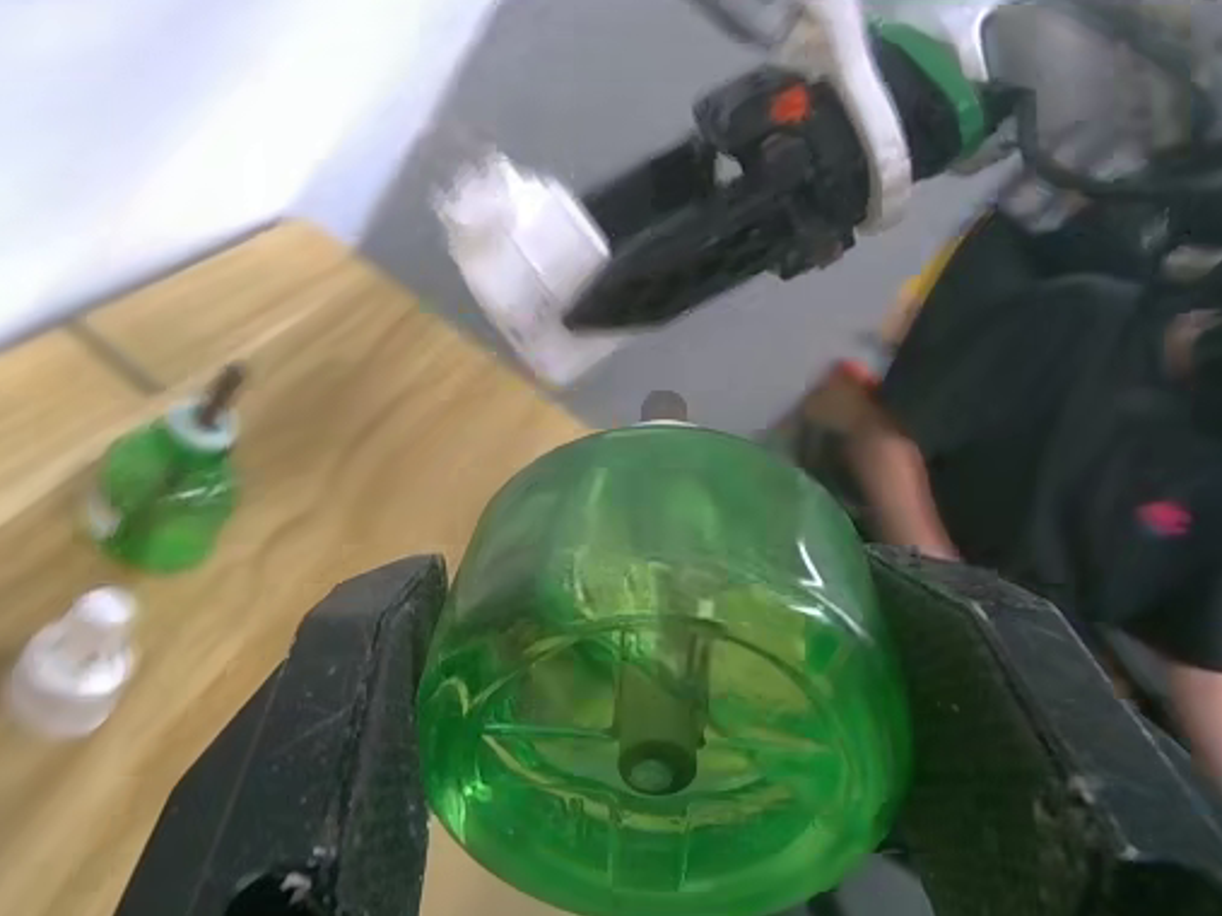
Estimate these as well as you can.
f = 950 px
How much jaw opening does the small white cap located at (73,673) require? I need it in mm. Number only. 26
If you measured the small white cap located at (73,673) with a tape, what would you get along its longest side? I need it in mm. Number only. 41
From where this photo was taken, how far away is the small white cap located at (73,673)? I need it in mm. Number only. 250
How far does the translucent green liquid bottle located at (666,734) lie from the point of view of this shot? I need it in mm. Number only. 80
